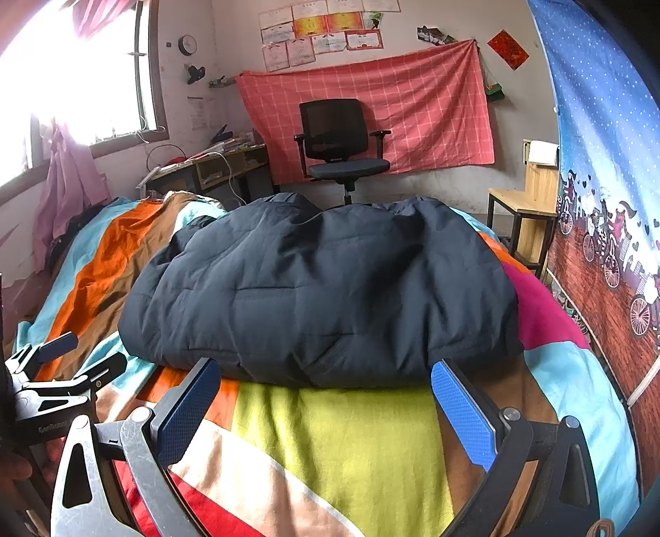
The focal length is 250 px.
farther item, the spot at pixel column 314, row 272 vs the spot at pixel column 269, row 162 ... the spot at pixel column 269, row 162
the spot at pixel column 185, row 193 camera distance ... 0.809 metres
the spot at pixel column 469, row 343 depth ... 0.177 metres
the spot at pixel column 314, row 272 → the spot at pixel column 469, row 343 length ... 0.149 metres
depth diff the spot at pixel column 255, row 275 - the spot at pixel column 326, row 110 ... -1.215 metres
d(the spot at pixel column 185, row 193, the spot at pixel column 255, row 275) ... 0.817 metres
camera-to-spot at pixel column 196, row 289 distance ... 0.253 metres
